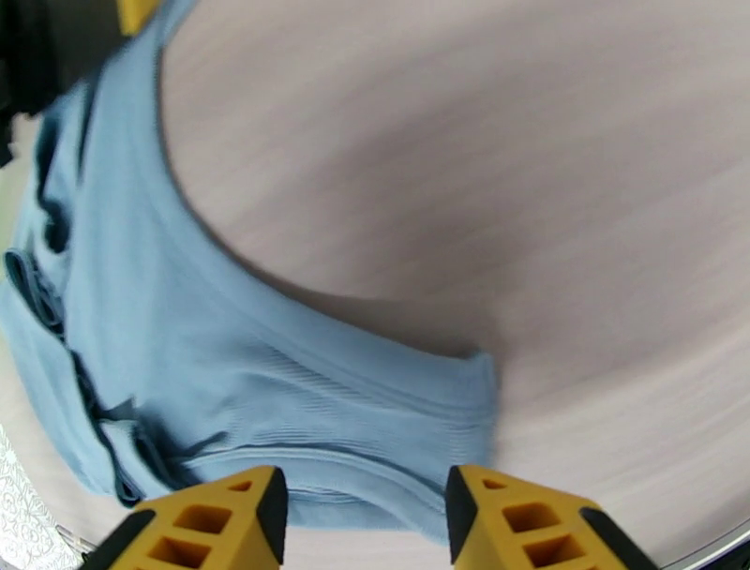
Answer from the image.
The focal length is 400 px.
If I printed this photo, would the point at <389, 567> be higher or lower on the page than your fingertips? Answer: lower
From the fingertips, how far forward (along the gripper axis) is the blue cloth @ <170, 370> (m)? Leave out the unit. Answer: 0.071
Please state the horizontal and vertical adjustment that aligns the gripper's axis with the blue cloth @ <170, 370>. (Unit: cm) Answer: left 9.7; down 2.4
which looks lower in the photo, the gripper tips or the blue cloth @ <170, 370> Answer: the gripper tips
